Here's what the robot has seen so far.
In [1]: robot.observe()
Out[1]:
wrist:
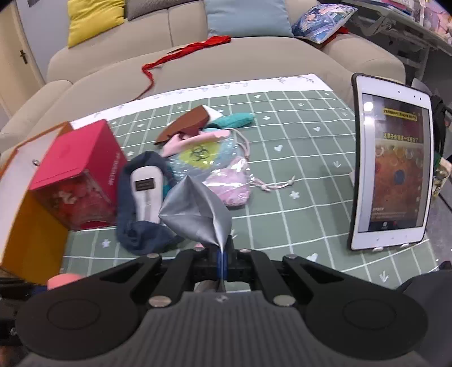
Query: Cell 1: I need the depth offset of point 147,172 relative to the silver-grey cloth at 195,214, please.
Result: 155 mm
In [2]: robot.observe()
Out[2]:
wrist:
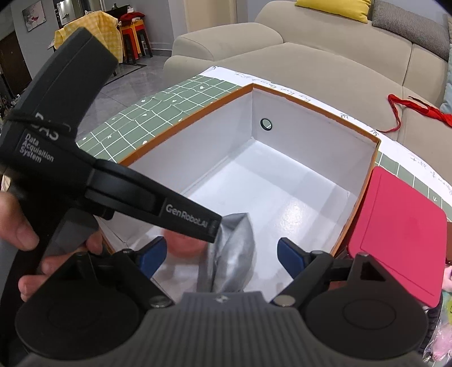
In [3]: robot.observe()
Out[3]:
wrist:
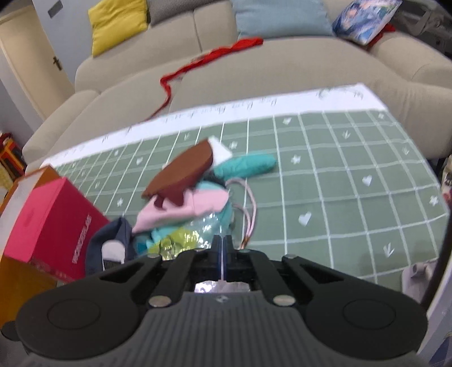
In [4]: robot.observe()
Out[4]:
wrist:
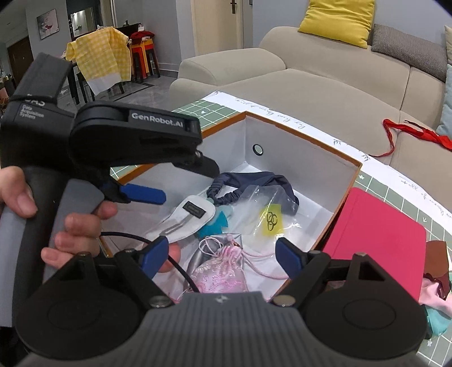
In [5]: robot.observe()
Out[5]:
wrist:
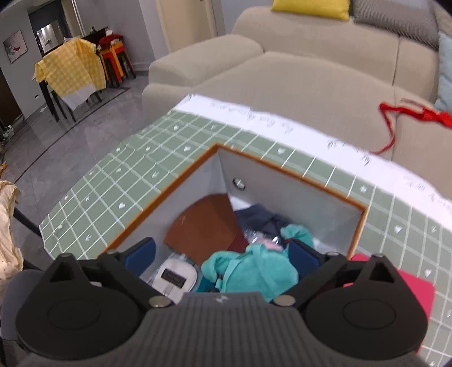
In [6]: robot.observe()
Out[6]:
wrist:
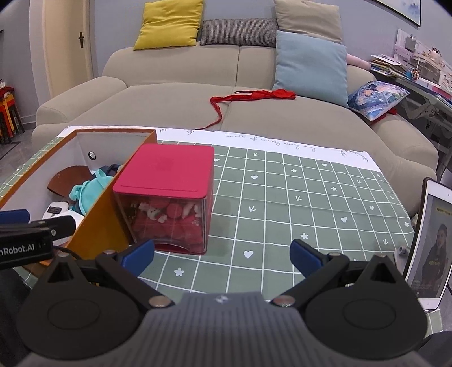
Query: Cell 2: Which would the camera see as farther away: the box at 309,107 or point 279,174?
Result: Point 279,174
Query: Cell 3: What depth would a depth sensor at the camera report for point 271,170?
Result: 276 mm
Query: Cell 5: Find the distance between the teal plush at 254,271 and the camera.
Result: 223 mm
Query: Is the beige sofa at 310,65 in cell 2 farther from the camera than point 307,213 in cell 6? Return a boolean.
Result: True
